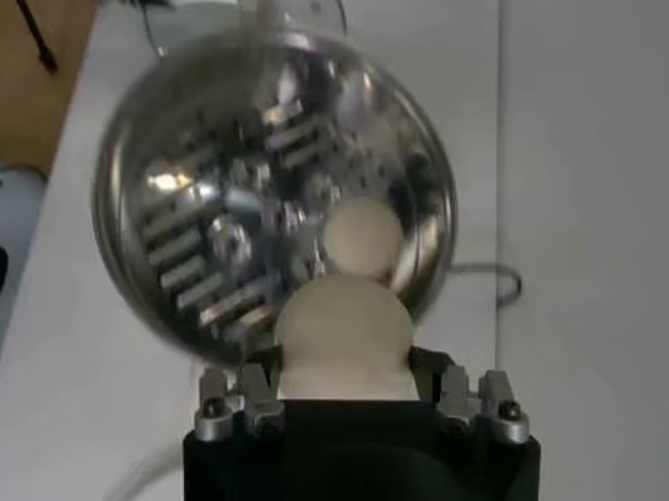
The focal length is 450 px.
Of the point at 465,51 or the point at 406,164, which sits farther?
the point at 465,51

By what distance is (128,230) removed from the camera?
364mm

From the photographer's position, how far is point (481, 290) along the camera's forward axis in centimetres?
62.0

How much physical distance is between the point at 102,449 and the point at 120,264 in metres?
0.263

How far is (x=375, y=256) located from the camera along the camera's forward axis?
398 mm

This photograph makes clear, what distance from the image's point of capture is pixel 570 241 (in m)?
0.663

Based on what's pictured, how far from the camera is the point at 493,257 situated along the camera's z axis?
0.639m

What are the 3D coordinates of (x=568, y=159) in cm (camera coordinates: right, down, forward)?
(36.4, -14.1, 69.7)

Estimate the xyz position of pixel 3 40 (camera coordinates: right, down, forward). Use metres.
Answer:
(-0.990, -0.629, 1.304)

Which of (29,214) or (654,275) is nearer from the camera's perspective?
(654,275)

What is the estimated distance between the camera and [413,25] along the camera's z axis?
0.697 metres

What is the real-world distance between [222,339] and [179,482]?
202 mm

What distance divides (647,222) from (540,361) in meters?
0.308

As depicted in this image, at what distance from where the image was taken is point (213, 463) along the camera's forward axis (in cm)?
13.2

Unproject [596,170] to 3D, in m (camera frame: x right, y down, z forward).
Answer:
(0.411, -0.125, 0.705)

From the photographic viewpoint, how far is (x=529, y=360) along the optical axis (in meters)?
0.601

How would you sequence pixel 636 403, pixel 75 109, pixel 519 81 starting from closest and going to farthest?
pixel 75 109 < pixel 636 403 < pixel 519 81

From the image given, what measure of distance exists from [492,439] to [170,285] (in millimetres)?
308

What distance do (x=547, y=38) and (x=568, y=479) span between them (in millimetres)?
670

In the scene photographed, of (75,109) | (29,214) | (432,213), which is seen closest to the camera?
(432,213)

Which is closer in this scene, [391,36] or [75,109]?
[75,109]

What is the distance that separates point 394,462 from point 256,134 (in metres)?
0.369

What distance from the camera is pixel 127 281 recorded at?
32.7 cm
